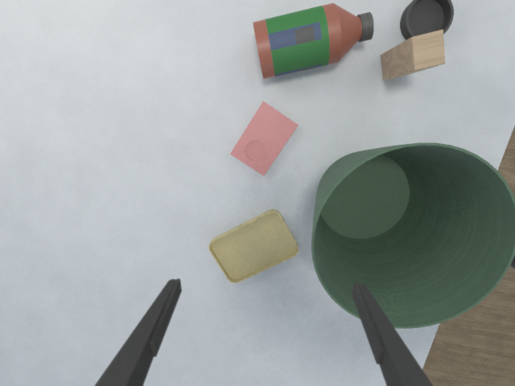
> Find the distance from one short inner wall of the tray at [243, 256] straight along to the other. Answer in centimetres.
12.5
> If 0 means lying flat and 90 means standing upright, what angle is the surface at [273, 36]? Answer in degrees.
10
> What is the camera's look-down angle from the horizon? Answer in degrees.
75
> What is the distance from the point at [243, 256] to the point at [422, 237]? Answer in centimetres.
26.3
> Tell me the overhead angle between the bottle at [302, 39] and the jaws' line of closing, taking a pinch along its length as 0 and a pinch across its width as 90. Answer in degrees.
12
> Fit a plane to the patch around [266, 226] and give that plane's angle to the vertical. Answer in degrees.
90
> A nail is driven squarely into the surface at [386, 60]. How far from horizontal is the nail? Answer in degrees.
0
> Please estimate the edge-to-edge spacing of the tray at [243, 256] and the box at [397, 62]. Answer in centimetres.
23.6
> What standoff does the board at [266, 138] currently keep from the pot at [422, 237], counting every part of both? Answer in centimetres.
7.1
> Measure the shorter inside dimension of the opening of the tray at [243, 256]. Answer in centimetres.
8.0
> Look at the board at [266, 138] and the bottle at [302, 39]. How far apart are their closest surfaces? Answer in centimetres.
3.1
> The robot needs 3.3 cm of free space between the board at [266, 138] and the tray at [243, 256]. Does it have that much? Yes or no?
Yes.
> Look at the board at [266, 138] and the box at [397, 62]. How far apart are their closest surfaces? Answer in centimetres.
12.8
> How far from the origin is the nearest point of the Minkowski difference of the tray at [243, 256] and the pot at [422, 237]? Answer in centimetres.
5.0
